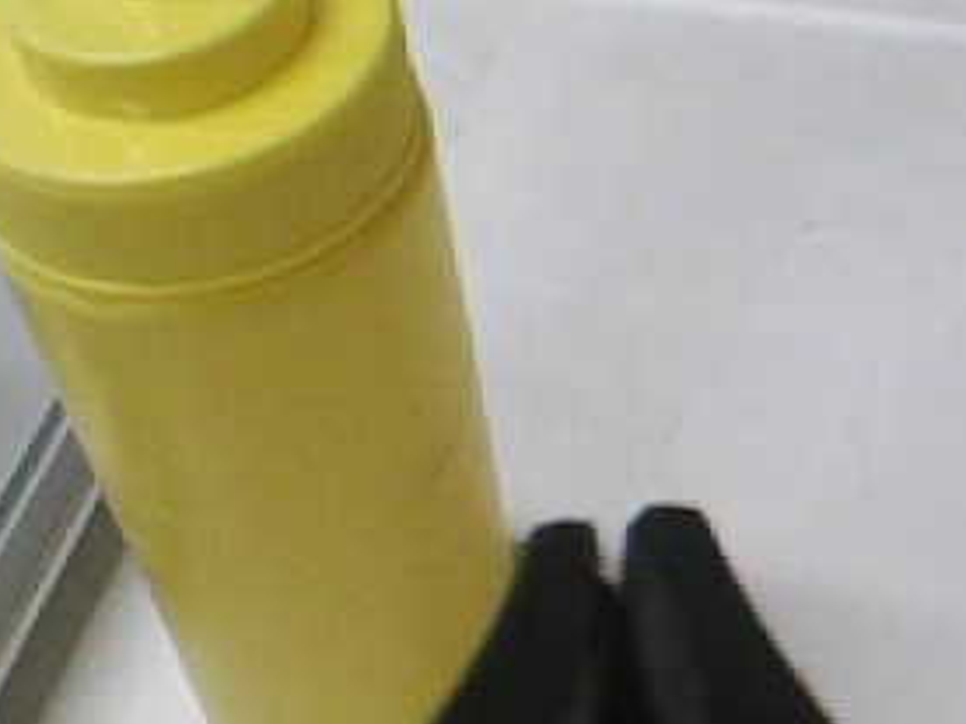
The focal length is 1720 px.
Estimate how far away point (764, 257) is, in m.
0.42
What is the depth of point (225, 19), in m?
0.21
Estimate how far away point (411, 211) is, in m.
0.23
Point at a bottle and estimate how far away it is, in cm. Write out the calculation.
Pixel: (187, 117)
Edges: (39, 342), (444, 207)
Apparent span = √((444 − 39)² + (342 − 207)²) = 427 px
True span ≈ 5.7 cm
Depth = focal length × true span ÷ apparent span = 1720 × 5.7 ÷ 427 = 23.0 cm
